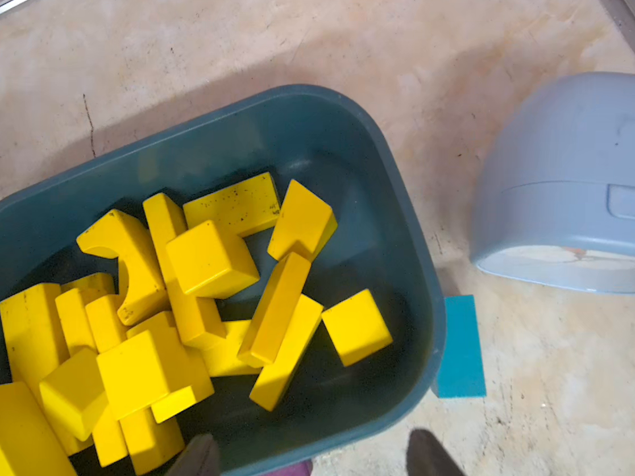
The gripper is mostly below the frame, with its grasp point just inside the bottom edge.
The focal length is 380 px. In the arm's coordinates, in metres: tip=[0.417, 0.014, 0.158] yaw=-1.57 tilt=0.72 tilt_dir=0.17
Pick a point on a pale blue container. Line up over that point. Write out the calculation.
Pale blue container: pixel (610, 178)
Where the gripper would land: (337, 411)
Gap right in the image ≈ 0.107 m
Gap up in the image ≈ 0.087 m
Image right, in the arm's axes = (cos(yaw), sin(yaw)) = (cos(-1.57), sin(-1.57)) = (0.001, -1.000)
Image up, in the arm's axes = (-sin(yaw), cos(yaw)) = (1.000, 0.001)
Move = gap right × image right + gap up × image up = 0.107 × (0.001, -1.000) + 0.087 × (1.000, 0.001) = (0.087, -0.107) m
New position = tip + move = (0.417, 0.014) + (0.087, -0.107) = (0.504, -0.093) m
Distance to move = √(0.087² + (-0.107)²) = 0.138 m
Lined up to begin with (within 0.02 m)? 0.138 ≥ 0.02, so no
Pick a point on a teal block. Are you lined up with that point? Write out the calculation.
Teal block: pixel (459, 344)
Where the gripper would land: (337, 411)
Gap right in the image ≈ 0.064 m
Gap up in the image ≈ 0.030 m
Image right, in the arm's axes = (cos(yaw), sin(yaw)) = (cos(-1.57), sin(-1.57)) = (0.001, -1.000)
Image up, in the arm's axes = (-sin(yaw), cos(yaw)) = (1.000, 0.001)
Move = gap right × image right + gap up × image up = 0.064 × (0.001, -1.000) + 0.030 × (1.000, 0.001) = (0.030, -0.064) m
New position = tip + move = (0.417, 0.014) + (0.030, -0.064) = (0.447, -0.050) m
Distance to move = √(0.030² + (-0.064)²) = 0.071 m
Lined up (within 0.02 m)? 0.071 ≥ 0.02, so no
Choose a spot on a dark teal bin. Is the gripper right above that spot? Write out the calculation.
Dark teal bin: pixel (314, 143)
Where the gripper would land: (337, 411)
Gap right in the image ≈ -0.015 m
Gap up in the image ≈ 0.141 m
Image right, in the arm's axes = (cos(yaw), sin(yaw)) = (cos(-1.57), sin(-1.57)) = (0.001, -1.000)
Image up, in the arm's axes = (-sin(yaw), cos(yaw)) = (1.000, 0.001)
Move = gap right × image right + gap up × image up = -0.015 × (0.001, -1.000) + 0.141 × (1.000, 0.001) = (0.141, 0.015) m
New position = tip + move = (0.417, 0.014) + (0.141, 0.015) = (0.558, 0.029) m
Distance to move = √(0.141² + 0.015²) = 0.142 m
Lined up (within 0.02 m)? 0.142 ≥ 0.02, so no
